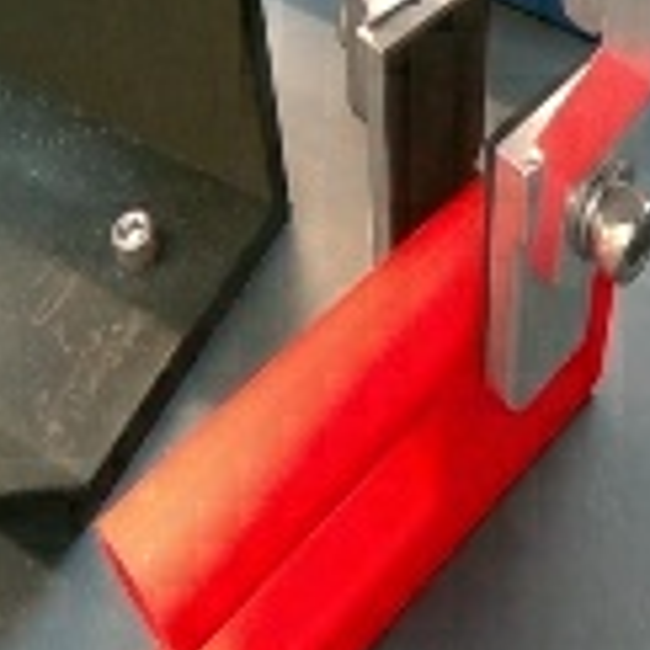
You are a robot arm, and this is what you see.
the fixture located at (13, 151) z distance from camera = 23.1 centimeters.
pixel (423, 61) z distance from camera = 14.3 centimeters.
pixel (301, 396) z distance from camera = 13.3 centimeters.
